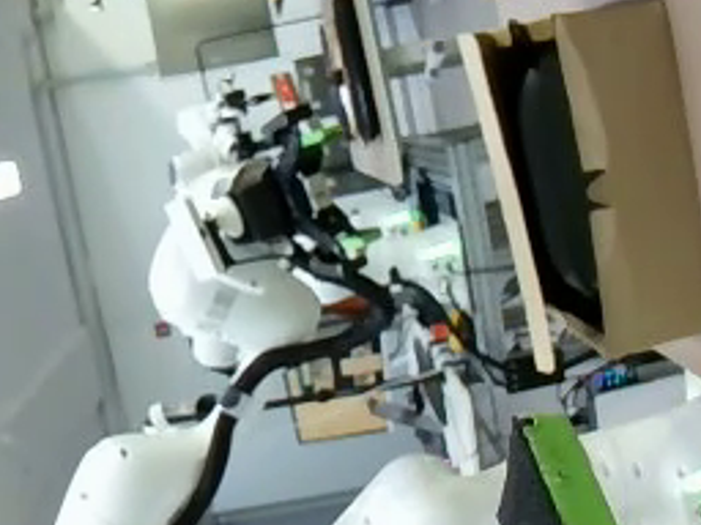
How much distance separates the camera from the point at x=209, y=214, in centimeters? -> I'd say 87.6 centimeters.
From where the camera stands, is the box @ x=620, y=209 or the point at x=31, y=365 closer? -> The box @ x=620, y=209.
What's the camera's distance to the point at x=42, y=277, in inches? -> Looks like 204.9 inches.
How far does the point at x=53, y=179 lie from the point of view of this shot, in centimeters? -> That's 577.2 centimeters.
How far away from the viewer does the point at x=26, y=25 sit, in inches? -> The camera is 227.0 inches from the point at x=26, y=25.
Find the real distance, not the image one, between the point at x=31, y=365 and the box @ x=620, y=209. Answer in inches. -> It's about 174.6 inches.
